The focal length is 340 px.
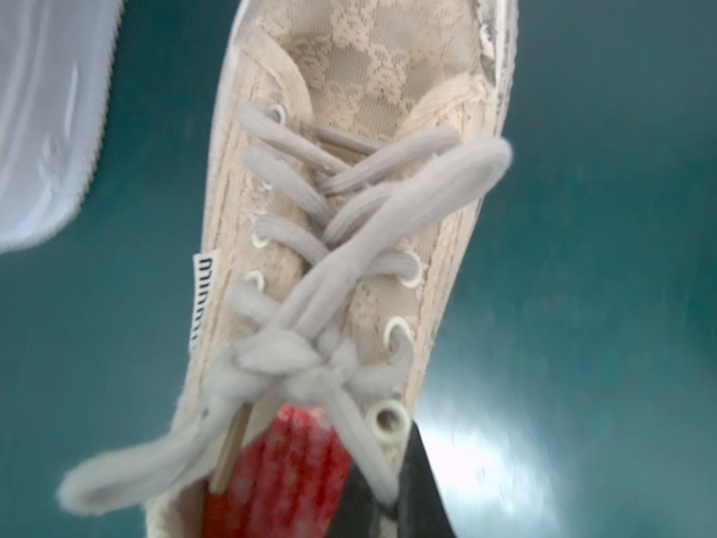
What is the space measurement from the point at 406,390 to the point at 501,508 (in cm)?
13.5

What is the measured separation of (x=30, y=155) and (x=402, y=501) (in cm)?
16.5

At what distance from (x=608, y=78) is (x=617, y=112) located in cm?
1.4

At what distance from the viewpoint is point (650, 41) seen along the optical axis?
0.127m

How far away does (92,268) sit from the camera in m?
0.167

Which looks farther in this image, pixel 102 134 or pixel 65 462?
pixel 65 462

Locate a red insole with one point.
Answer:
(273, 481)

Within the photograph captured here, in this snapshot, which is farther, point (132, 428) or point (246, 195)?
point (132, 428)

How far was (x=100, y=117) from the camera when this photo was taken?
154 millimetres

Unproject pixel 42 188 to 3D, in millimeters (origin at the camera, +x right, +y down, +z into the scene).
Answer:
(-123, -30, 145)

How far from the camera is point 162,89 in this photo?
15.1cm

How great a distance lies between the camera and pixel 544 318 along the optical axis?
0.493 feet

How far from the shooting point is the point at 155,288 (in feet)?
0.544

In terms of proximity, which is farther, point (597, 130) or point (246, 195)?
point (597, 130)

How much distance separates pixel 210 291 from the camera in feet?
0.310

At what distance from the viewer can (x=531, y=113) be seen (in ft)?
0.448

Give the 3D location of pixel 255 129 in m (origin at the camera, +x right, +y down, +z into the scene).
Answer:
(-0.029, -0.037, 0.099)

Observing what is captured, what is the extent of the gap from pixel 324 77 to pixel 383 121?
24 millimetres
